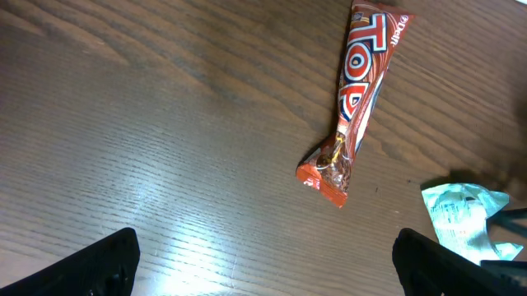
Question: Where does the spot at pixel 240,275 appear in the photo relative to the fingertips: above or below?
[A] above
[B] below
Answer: [B] below

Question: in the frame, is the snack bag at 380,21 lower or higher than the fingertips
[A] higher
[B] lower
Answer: [A] higher

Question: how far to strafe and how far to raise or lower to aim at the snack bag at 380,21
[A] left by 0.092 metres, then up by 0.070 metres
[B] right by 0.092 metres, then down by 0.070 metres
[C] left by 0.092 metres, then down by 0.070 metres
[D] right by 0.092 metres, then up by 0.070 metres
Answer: [D] right by 0.092 metres, then up by 0.070 metres

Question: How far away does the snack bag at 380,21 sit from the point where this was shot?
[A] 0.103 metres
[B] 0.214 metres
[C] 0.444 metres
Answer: [B] 0.214 metres

